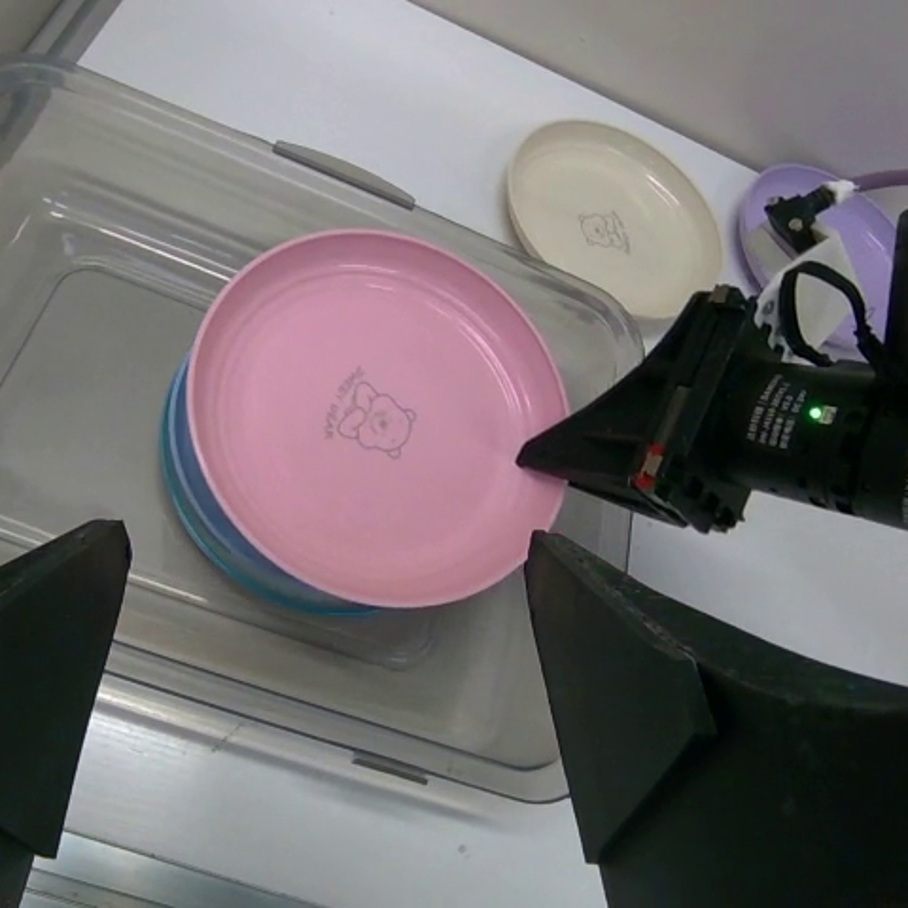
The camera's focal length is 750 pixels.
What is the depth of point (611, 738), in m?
0.100
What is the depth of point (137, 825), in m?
0.364
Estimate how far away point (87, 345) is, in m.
0.450
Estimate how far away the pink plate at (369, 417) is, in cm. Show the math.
Real size ~ 19.0 cm
Opposite edges: (377, 231), (377, 604)
Size in the image = 604 - 231 = 373 px
Distance from the camera = focal length * real size / size in the image = 750 * 19.0 / 373 = 38.2 cm
